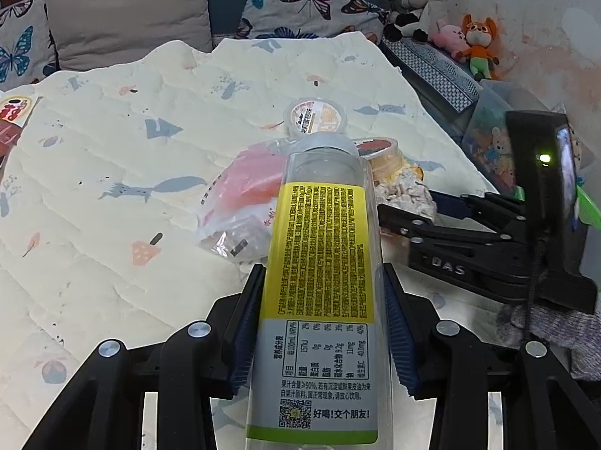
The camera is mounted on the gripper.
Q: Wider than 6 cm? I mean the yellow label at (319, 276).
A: No.
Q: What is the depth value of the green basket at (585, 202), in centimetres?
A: About 42.3 cm.
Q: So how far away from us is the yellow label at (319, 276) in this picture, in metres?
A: About 0.101 m.
